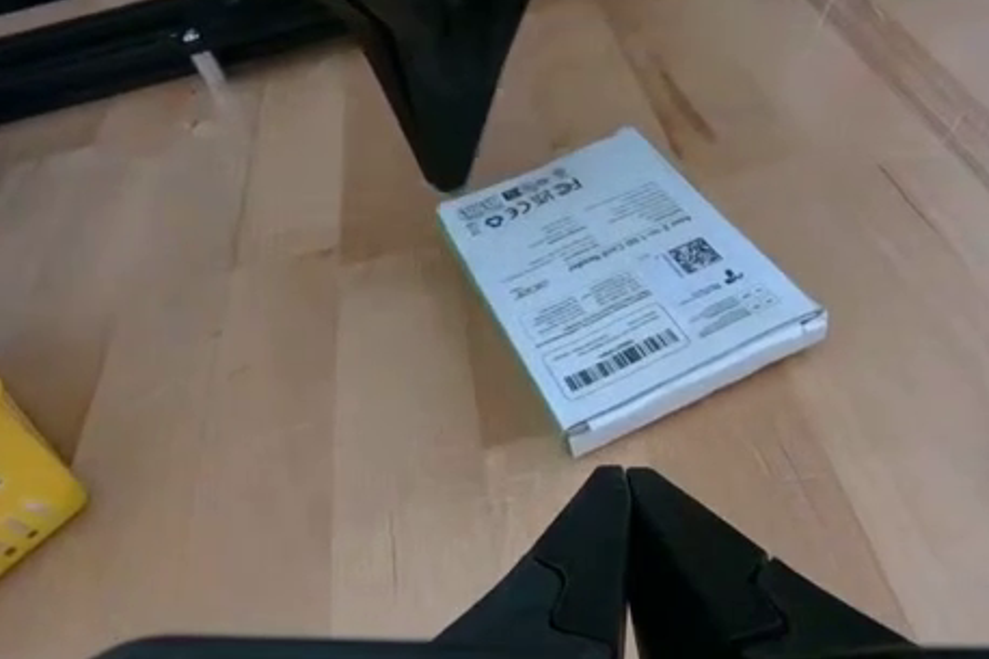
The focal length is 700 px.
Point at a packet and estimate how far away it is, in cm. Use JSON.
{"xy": [625, 286], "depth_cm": 22.1}
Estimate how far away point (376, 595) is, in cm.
18.9
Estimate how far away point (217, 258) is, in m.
0.295
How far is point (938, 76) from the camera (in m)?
0.287
